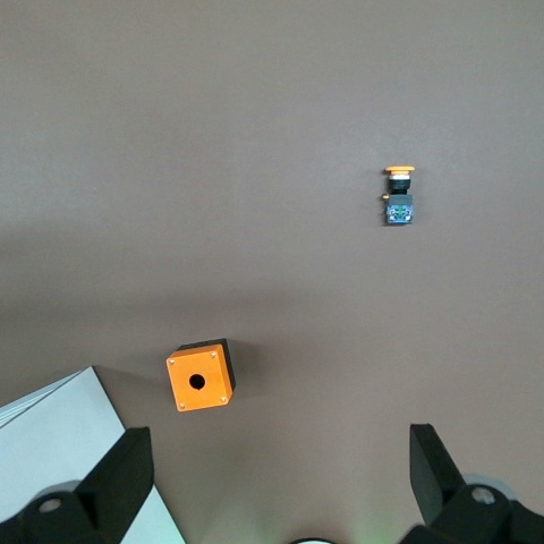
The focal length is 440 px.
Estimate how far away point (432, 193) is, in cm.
61.1
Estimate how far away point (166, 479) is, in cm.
68.1
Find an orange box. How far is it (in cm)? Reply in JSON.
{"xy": [200, 367], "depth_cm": 58.9}
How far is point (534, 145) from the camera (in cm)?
59.8
